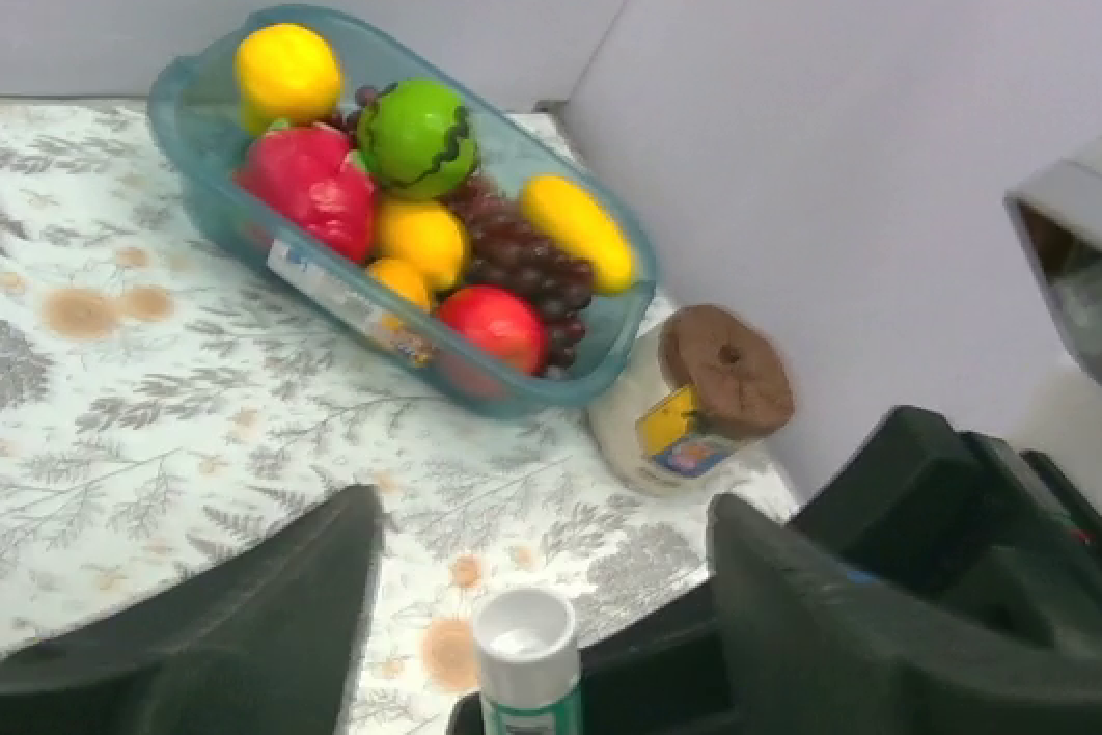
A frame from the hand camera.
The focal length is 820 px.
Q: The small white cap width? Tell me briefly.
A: That'd be about 1.8 cm.
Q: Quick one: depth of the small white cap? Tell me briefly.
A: Depth: 14.5 cm.
